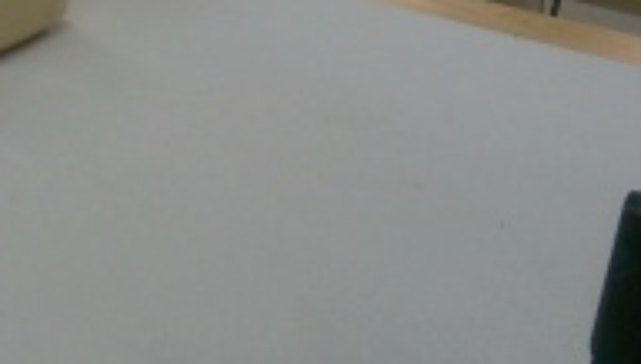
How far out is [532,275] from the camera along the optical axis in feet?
0.816

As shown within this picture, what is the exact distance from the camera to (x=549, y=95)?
1.186ft

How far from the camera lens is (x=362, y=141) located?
1.012ft

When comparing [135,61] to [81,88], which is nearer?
[81,88]

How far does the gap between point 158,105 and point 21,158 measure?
69mm

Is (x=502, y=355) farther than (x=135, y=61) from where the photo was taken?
No

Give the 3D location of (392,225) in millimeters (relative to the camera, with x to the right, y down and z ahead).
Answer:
(24, 16, 263)

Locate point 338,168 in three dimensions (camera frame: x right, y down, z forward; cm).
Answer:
(0.6, -0.5, 28.9)

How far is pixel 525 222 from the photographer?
0.898ft

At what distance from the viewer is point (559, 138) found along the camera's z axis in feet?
1.075

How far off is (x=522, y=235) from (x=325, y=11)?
205 millimetres

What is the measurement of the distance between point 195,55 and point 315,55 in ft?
0.197

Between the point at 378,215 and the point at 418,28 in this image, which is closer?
the point at 378,215

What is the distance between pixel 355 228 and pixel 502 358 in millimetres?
68

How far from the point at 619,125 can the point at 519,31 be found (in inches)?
5.78

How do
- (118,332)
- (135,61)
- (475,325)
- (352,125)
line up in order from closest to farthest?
1. (118,332)
2. (475,325)
3. (352,125)
4. (135,61)

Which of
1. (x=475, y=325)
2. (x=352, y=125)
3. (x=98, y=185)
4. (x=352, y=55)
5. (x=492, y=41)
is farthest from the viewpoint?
(x=492, y=41)

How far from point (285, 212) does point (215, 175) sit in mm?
33

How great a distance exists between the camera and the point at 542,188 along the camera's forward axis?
0.293m

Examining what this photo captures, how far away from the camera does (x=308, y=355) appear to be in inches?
8.11

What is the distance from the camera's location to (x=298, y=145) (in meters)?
0.299

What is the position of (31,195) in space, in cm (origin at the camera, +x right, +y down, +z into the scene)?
(-10.4, 0.4, 24.9)

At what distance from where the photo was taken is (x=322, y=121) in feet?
1.046
